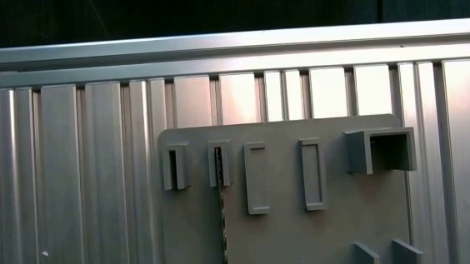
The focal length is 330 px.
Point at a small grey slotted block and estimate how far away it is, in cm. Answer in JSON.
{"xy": [385, 148], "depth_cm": 28.1}
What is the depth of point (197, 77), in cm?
29.0
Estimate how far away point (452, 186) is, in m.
0.28
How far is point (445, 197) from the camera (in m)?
0.29
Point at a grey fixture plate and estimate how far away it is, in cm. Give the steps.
Pixel: (361, 208)
Edge pixels: (164, 237), (407, 220)
Size in pixels = √((407 − 164)² + (237 − 220)²) = 244 px
Real size ≈ 20.8 cm
Depth = focal length × real size ÷ size in pixels = 330 × 20.8 ÷ 244 = 28.1 cm
